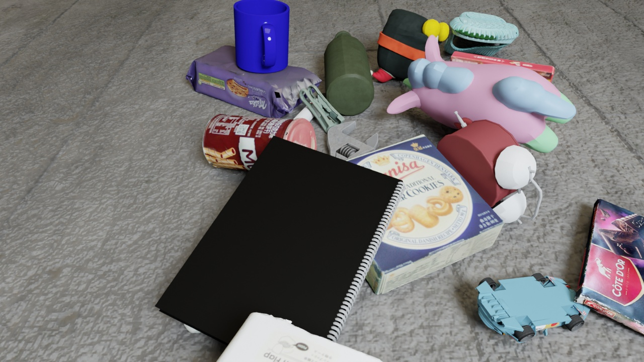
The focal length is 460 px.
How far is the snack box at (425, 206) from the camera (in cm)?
48.8
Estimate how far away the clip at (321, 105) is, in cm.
66.0
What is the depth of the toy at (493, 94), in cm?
56.2
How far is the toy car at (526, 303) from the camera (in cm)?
40.8
